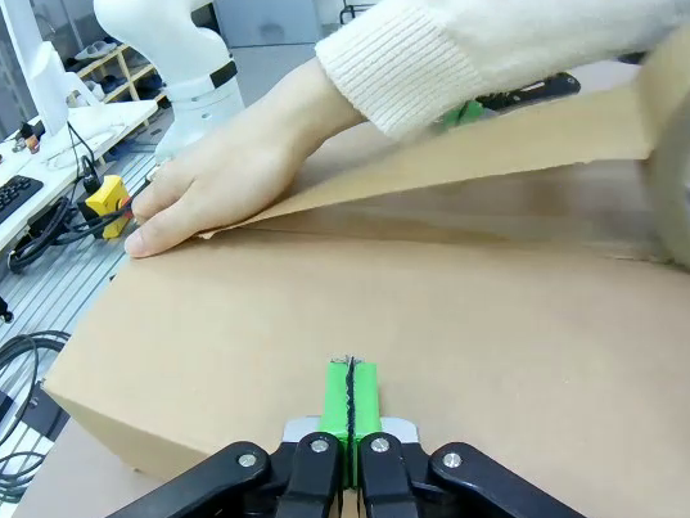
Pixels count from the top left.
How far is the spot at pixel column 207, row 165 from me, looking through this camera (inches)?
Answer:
9 in from the camera.
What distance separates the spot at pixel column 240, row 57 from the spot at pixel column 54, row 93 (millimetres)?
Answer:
They're about 3140 mm apart.
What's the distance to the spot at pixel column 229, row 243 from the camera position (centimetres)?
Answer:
Close to 25 cm.
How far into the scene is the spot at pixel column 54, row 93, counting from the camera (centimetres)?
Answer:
Its depth is about 71 cm.
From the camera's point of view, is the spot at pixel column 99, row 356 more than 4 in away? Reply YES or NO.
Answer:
YES
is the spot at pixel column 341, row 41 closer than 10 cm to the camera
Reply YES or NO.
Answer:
NO
